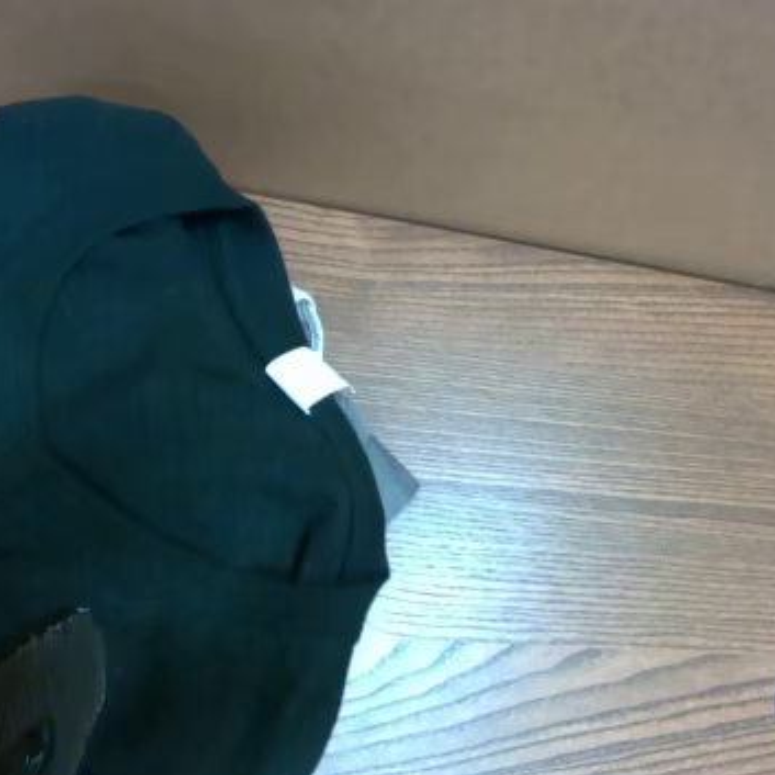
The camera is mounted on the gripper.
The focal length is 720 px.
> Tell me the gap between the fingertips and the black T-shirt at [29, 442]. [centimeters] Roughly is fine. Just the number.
21
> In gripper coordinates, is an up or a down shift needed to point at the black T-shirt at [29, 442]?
down
